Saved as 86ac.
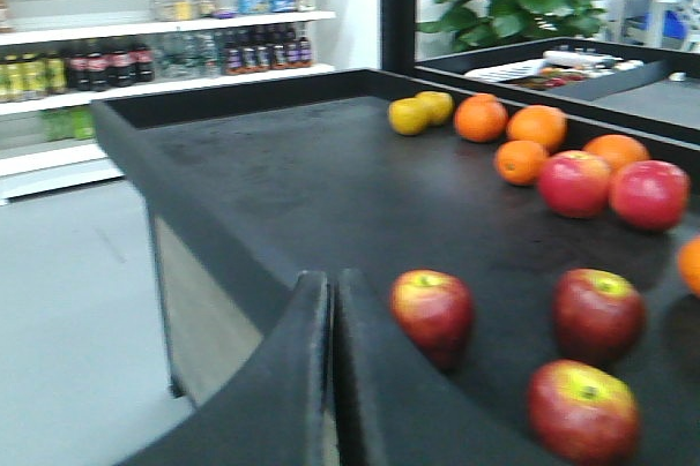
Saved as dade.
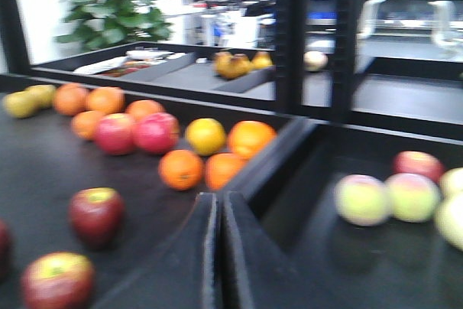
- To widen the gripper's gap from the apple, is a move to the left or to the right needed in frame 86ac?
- left
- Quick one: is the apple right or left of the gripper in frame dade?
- left
